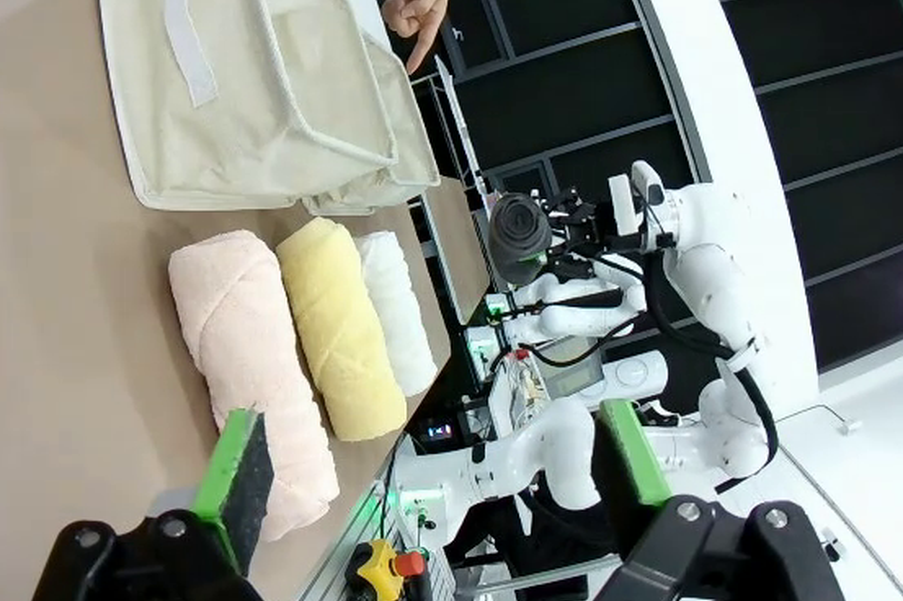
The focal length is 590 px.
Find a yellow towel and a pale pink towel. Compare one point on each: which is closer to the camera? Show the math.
Yellow towel: at (335, 317), depth ~ 56.1 cm
Pale pink towel: at (226, 284), depth ~ 37.4 cm
Depths: 37.4 < 56.1
Closer: pale pink towel
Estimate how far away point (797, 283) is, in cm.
366.8
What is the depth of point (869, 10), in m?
3.252
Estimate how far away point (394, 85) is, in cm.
93.4
